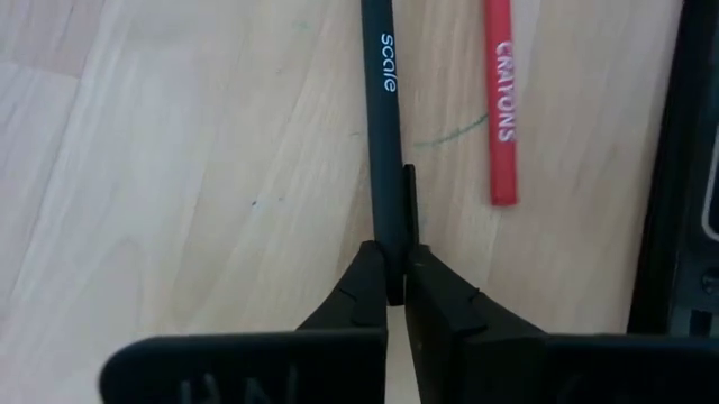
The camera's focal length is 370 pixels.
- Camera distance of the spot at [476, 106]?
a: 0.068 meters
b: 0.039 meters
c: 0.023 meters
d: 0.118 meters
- d
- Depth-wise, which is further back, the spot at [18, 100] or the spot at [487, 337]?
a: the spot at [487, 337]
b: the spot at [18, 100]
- b
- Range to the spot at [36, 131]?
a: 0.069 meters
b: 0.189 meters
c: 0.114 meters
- c
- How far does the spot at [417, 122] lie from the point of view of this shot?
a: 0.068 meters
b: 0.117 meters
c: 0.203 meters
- b
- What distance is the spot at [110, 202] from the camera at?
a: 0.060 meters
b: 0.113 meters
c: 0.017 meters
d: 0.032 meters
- b
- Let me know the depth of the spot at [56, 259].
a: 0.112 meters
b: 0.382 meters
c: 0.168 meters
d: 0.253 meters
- a
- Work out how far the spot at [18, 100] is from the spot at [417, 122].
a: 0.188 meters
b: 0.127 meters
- b
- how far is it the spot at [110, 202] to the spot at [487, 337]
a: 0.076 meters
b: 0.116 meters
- b
